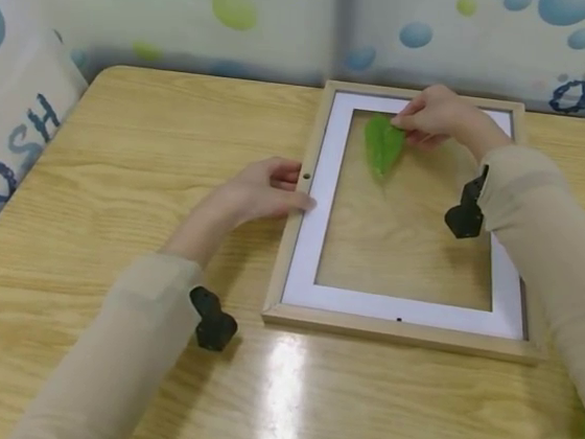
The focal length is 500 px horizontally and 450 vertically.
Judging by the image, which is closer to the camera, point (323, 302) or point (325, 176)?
point (323, 302)

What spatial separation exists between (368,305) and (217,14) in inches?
15.81

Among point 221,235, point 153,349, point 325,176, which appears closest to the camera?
point 153,349

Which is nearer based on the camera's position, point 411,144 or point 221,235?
point 221,235

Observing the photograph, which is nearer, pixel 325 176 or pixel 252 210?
pixel 252 210

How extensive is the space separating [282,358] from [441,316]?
141 mm

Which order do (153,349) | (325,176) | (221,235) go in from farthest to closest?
(325,176)
(221,235)
(153,349)

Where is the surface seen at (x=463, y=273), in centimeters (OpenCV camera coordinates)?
(16.3, 5.7, 47.0)

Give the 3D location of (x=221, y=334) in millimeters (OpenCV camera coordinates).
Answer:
(-56, 102, 421)

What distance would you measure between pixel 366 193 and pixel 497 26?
0.254 metres

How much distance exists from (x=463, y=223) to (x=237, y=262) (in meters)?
0.219

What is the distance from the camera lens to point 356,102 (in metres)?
0.576

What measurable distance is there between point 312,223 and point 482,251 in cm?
17.2

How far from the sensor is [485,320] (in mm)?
432

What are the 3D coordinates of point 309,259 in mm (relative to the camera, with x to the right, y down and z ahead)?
(16, 41, 474)

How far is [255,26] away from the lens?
0.566m

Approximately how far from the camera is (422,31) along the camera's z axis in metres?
0.540

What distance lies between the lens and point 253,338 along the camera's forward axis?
17.67 inches

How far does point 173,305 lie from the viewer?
35.7cm

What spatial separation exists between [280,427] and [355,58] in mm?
437

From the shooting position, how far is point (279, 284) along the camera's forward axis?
45.5 centimetres

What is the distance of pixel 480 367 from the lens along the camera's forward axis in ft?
1.398

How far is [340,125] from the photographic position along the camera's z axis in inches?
21.95
